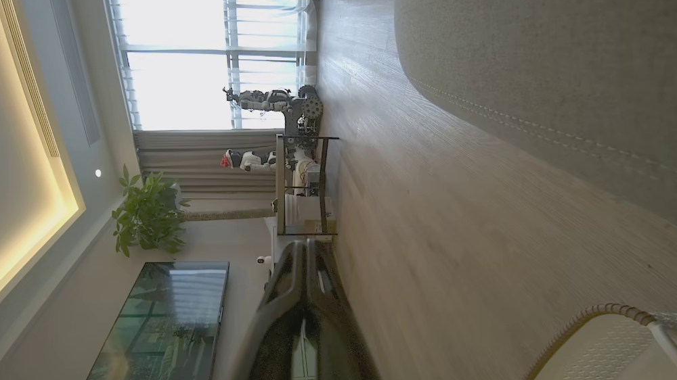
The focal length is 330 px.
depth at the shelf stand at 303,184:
3.07 m
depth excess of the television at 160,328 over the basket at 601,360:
1.79 m
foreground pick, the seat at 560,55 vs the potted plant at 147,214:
the seat
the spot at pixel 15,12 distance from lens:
2.52 m
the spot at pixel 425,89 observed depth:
0.43 m
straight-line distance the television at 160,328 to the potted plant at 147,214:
1.28 m
